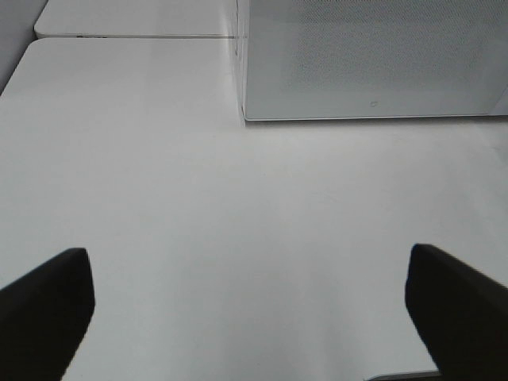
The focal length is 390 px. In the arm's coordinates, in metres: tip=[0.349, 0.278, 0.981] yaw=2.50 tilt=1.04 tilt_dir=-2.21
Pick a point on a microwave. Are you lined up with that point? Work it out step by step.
Microwave: at (372, 55)
Going straight down, the gripper lands: below the picture
Error right in the picture ≈ 0.144 m
Error up in the picture ≈ 0.344 m
Picture right, in the arm's axes = (cos(yaw), sin(yaw)) = (cos(2.50), sin(2.50)) = (-0.801, 0.598)
Picture up, in the arm's axes = (-sin(yaw), cos(yaw)) = (-0.598, -0.801)
Move = error right × picture right + error up × picture up = 0.144 × (-0.801, 0.598) + 0.344 × (-0.598, -0.801) = (-0.321, -0.189) m
New position = tip + move = (0.349, 0.278) + (-0.321, -0.189) = (0.028, 0.089) m
Length of the move = √((-0.321)² + (-0.189)²) = 0.373 m
Lined up (within 0.02 m)? 0.373 ≥ 0.02, so no
